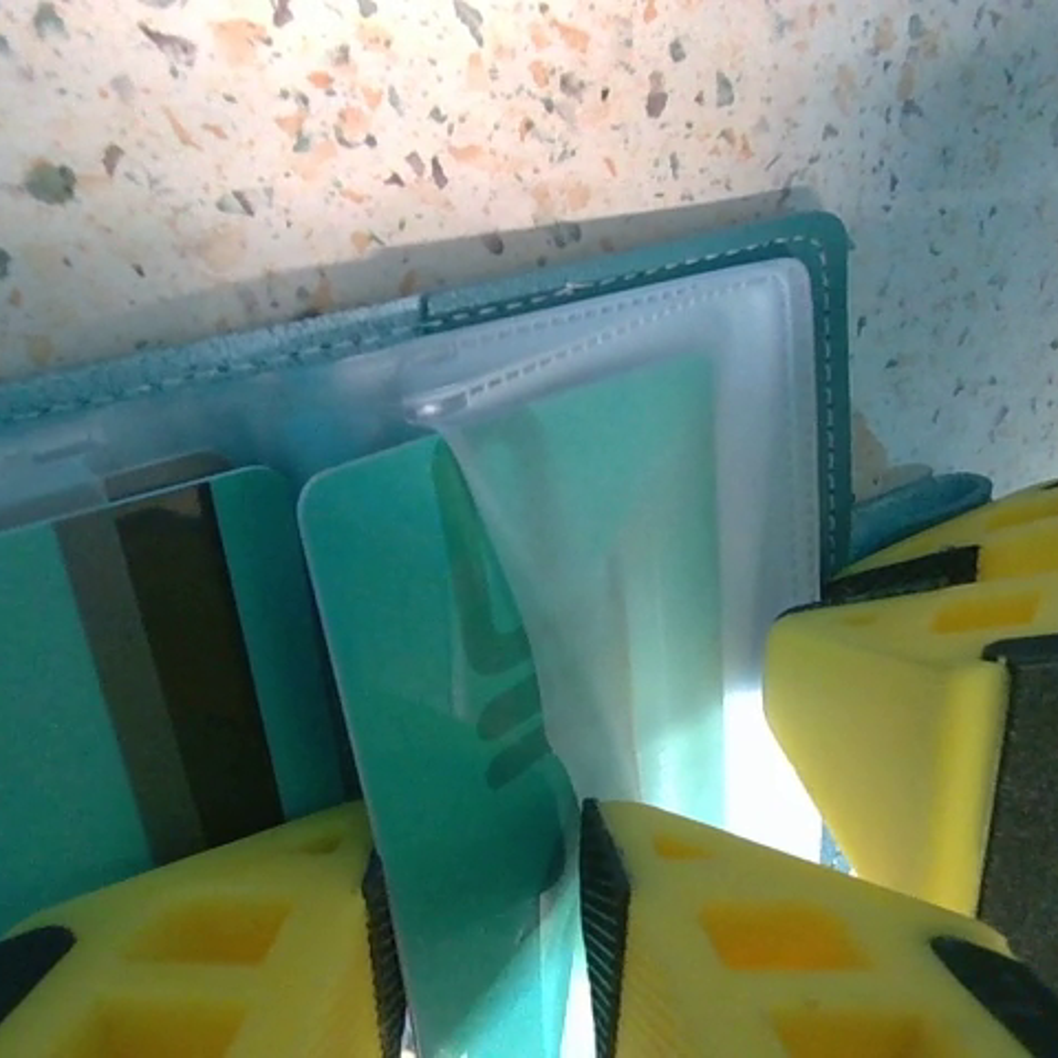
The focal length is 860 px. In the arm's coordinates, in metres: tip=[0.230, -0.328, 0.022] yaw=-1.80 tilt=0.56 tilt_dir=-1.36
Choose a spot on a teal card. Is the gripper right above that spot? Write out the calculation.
Teal card: pixel (446, 664)
Where the gripper would land: (498, 843)
Gap right in the image ≈ -0.010 m
Gap up in the image ≈ 0.026 m
Image right, in the arm's axes = (cos(yaw), sin(yaw)) = (cos(-1.80), sin(-1.80)) = (-0.227, -0.974)
Image up, in the arm's axes = (-sin(yaw), cos(yaw)) = (0.974, -0.227)
Move = gap right × image right + gap up × image up = -0.010 × (-0.227, -0.974) + 0.026 × (0.974, -0.227) = (0.028, 0.004) m
Target = tip + move = (0.230, -0.328) + (0.028, 0.004) = (0.258, -0.324) m
Distance to move = √(0.028² + 0.004²) = 0.028 m
Lined up (within 0.02 m)? 0.028 ≥ 0.02, so no
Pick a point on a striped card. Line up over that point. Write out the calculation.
Striped card: pixel (159, 664)
Where the gripper would land: (498, 843)
Gap right in the image ≈ -0.032 m
Gap up in the image ≈ 0.027 m
Image right, in the arm's axes = (cos(yaw), sin(yaw)) = (cos(-1.80), sin(-1.80)) = (-0.227, -0.974)
Image up, in the arm's axes = (-sin(yaw), cos(yaw)) = (0.974, -0.227)
Move = gap right × image right + gap up × image up = -0.032 × (-0.227, -0.974) + 0.027 × (0.974, -0.227) = (0.034, 0.025) m
Target = tip + move = (0.230, -0.328) + (0.034, 0.025) = (0.264, -0.303) m
Distance to move = √(0.034² + 0.025²) = 0.042 m
Lined up before the move (within 0.02 m)? 0.042 ≥ 0.02, so no
